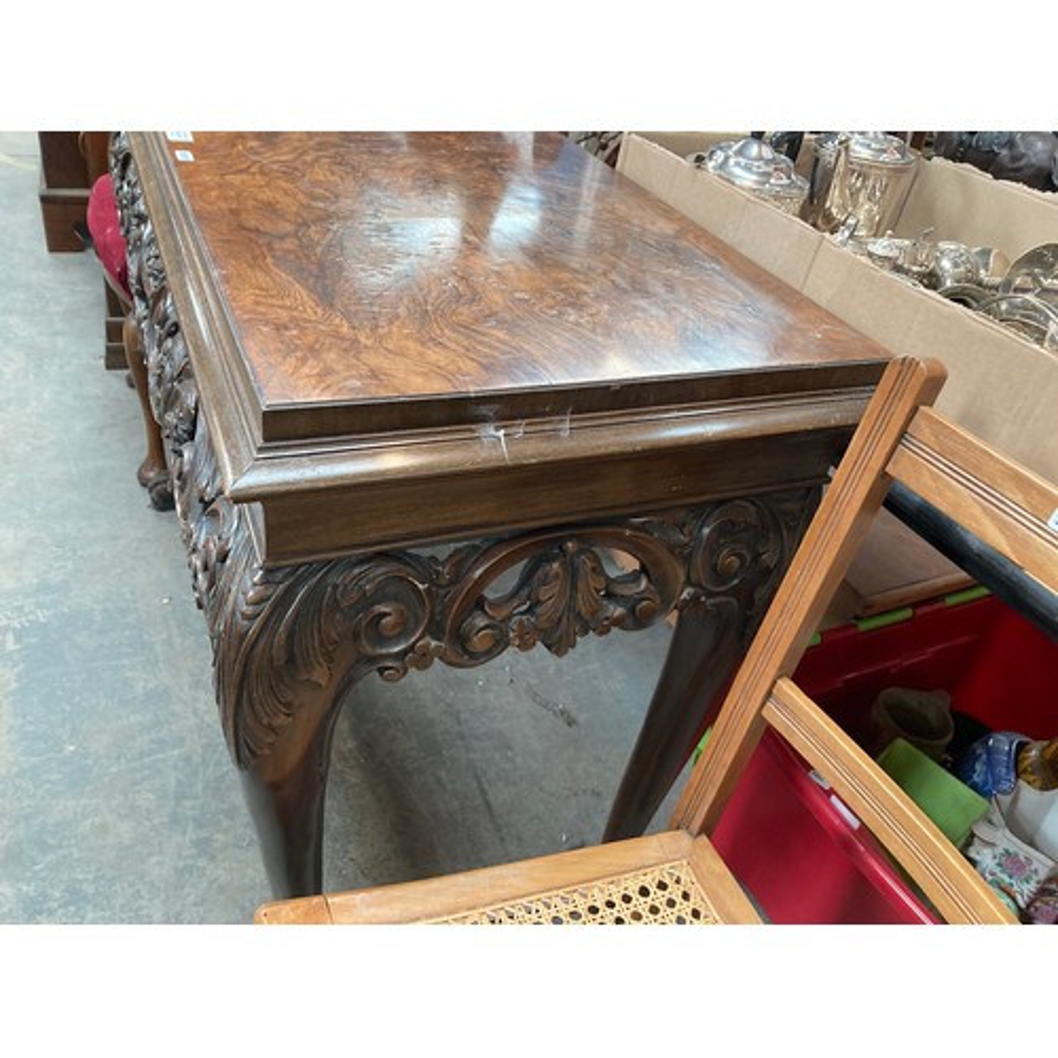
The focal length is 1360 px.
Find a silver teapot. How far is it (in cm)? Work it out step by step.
Location: (756, 172)
Endpoints: (688, 155), (807, 193)
Span in pixels = sqrt((807 - 688)^2 + (193 - 155)^2) = 125 px
Real span: about 17.6 cm
Distance = focal length * real span / span in pixels = 1360 * 17.6 / 125 = 191.5 cm
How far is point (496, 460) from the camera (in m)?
1.33
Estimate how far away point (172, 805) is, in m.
2.13
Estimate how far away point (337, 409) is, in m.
1.27
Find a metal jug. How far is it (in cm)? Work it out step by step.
Location: (858, 183)
Endpoints: (805, 219), (906, 147)
Span in pixels = sqrt((906 - 805)^2 + (219 - 147)^2) = 124 px
Real span: about 18.0 cm
Distance = focal length * real span / span in pixels = 1360 * 18.0 / 124 = 197.4 cm
